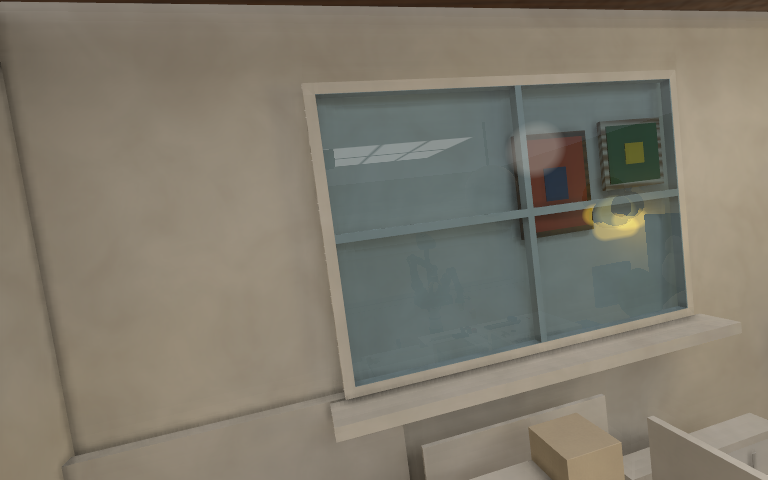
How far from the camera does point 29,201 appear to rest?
1.361m

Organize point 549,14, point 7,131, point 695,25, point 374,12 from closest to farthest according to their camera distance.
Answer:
point 7,131 → point 374,12 → point 549,14 → point 695,25

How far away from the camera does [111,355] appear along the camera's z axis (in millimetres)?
1440

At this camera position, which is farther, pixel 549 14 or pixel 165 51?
pixel 549 14

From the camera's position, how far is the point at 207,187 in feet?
4.943

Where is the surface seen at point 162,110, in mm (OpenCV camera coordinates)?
(-923, -540, 1459)

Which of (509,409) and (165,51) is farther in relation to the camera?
(509,409)

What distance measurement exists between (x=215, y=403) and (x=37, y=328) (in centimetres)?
71.9

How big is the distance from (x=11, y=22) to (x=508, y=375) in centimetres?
248.8

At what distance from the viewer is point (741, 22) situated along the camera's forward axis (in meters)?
2.191

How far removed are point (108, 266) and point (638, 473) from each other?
2.477 metres

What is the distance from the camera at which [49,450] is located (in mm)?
1296

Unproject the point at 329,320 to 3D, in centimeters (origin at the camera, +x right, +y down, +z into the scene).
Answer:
(-25.6, 37.8, 164.4)

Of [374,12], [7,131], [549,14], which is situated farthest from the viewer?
[549,14]

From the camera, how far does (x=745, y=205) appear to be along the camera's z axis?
88.27 inches

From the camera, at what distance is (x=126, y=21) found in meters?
1.420

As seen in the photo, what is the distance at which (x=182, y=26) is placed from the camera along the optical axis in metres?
1.467

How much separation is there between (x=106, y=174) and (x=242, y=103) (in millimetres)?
615

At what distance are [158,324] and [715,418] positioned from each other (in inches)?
128.10

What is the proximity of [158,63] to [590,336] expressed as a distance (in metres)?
2.426

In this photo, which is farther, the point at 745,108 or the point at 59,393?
the point at 745,108

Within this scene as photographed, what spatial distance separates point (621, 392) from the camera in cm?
205.3

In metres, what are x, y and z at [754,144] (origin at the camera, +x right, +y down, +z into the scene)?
(2.377, -0.613, 2.246)
